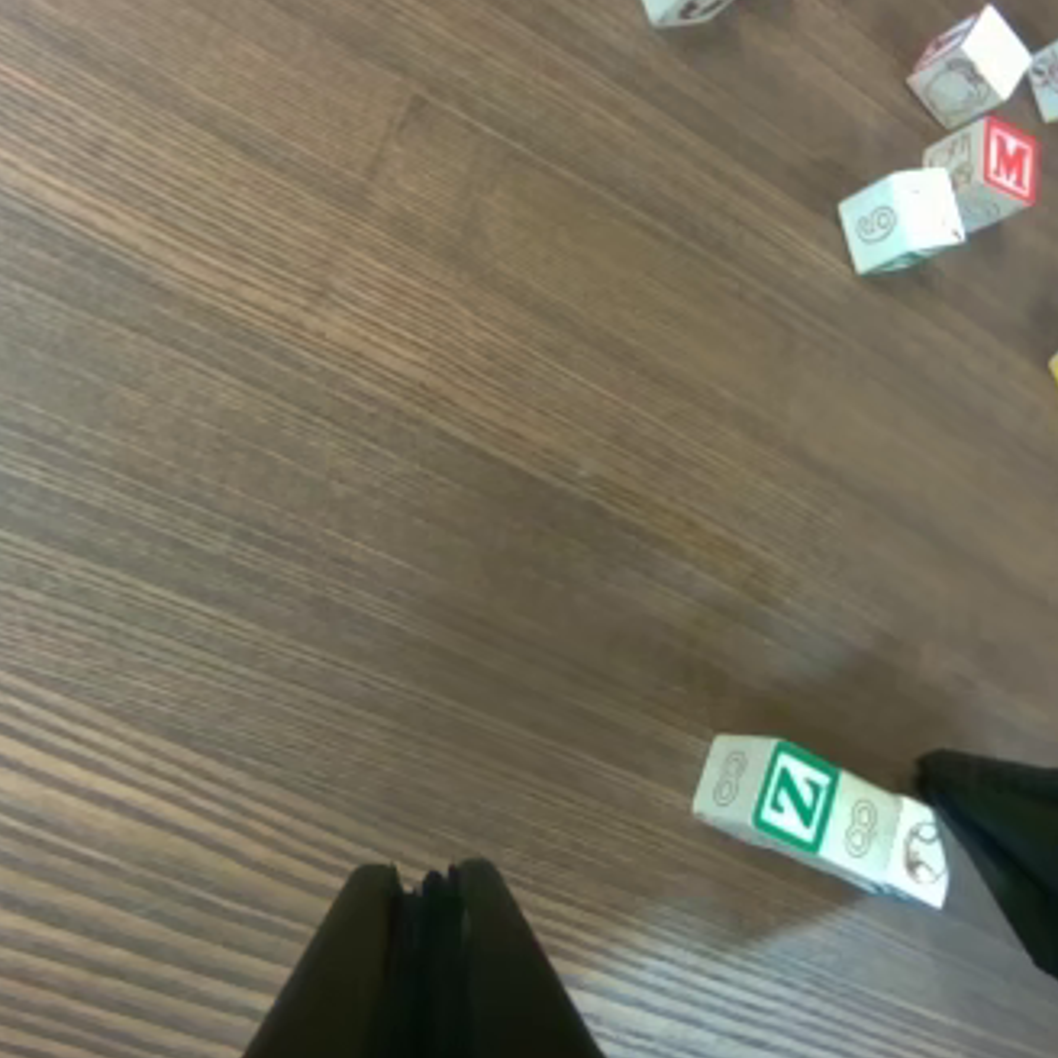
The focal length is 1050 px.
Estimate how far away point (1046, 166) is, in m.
0.467
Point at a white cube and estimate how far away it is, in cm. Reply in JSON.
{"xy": [978, 59], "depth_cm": 41.4}
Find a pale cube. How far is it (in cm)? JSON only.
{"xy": [898, 214], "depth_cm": 38.7}
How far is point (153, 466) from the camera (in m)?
0.294
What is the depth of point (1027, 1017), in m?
0.400
